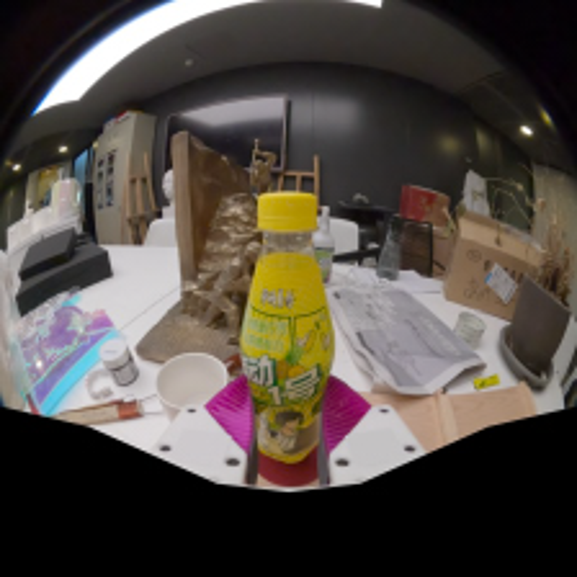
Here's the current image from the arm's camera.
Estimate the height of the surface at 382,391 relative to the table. Its height is 0.0 centimetres.
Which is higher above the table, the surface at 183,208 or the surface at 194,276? It's the surface at 183,208.
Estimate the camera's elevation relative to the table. It's 26.4 centimetres up.
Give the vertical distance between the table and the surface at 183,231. Its height is 19.4 centimetres.
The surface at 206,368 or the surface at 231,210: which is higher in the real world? The surface at 231,210 is higher.
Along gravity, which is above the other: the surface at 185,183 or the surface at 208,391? It's the surface at 185,183.
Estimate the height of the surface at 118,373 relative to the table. Its height is 3.1 centimetres.
